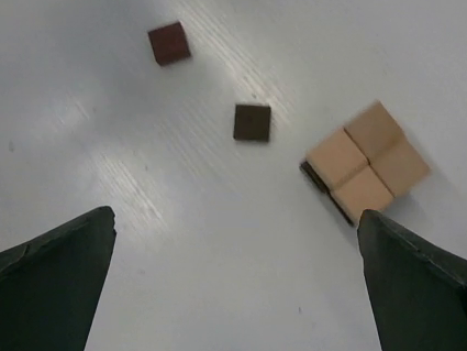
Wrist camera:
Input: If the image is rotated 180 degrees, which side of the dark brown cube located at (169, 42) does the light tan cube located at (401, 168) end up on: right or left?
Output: Left
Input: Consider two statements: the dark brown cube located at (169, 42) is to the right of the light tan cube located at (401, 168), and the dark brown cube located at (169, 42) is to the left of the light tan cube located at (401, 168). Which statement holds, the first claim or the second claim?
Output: The second claim
